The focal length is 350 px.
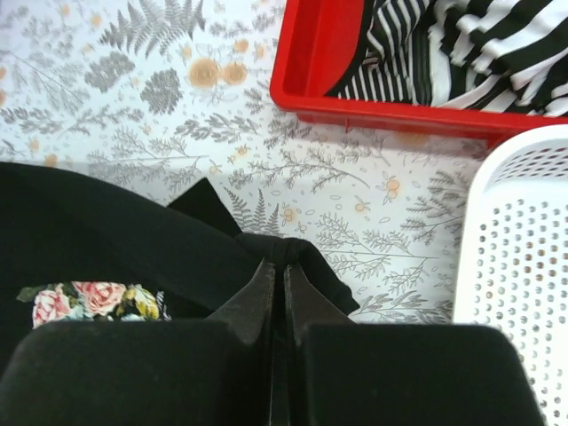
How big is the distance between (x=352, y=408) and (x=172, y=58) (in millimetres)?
499

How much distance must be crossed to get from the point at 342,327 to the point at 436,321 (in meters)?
0.357

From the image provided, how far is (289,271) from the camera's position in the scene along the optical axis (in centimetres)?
12.2

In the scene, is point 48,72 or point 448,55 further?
point 48,72

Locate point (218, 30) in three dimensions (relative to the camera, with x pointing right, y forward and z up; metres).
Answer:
(-0.084, 0.443, 0.238)

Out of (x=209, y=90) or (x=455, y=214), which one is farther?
(x=209, y=90)

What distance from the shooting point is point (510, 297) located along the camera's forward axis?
33.4cm

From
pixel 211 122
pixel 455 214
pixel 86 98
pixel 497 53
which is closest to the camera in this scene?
pixel 497 53

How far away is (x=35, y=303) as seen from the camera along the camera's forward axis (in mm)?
404

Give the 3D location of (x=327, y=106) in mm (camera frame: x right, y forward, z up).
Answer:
(40, 318, 100)

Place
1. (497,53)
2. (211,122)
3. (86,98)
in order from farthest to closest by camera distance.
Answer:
(86,98)
(211,122)
(497,53)

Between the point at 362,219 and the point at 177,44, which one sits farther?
the point at 177,44

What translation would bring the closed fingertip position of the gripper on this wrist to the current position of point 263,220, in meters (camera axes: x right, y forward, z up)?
(-0.023, 0.245, 0.015)

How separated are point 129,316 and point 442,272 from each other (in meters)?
0.333

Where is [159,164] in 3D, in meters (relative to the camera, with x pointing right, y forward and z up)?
(-0.155, 0.430, 0.065)

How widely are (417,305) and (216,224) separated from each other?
0.769 ft

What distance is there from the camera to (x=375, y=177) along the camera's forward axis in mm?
378

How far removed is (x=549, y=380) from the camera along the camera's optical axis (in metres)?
0.317

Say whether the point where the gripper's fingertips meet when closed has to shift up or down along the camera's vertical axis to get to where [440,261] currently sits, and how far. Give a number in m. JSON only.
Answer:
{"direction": "down", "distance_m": 0.026}

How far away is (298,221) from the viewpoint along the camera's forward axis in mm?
387

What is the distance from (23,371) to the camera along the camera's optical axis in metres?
0.032

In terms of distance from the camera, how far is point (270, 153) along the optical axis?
0.405 meters

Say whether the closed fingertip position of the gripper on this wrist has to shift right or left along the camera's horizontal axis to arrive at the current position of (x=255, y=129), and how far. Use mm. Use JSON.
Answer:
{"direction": "left", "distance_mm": 33}

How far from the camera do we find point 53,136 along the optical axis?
46.6 centimetres

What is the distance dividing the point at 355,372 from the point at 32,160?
1.857 feet

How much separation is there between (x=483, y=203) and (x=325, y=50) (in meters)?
0.245

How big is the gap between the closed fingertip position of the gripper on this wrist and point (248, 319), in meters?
0.069
